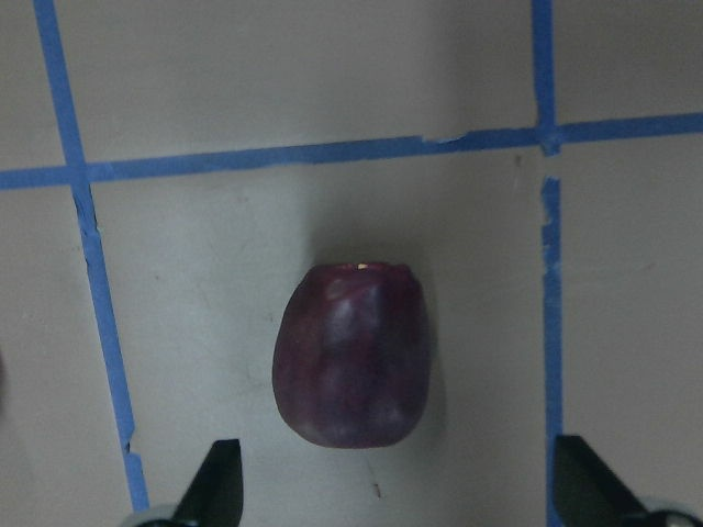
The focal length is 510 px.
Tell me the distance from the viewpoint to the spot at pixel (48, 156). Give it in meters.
Around 0.257m
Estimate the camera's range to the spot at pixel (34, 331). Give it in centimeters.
Around 27.6cm
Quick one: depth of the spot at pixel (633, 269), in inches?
Around 10.7in
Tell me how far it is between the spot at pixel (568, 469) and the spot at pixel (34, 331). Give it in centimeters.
Around 27.1cm
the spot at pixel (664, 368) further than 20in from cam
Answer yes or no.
No
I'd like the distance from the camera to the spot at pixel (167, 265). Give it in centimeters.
Around 26.9cm
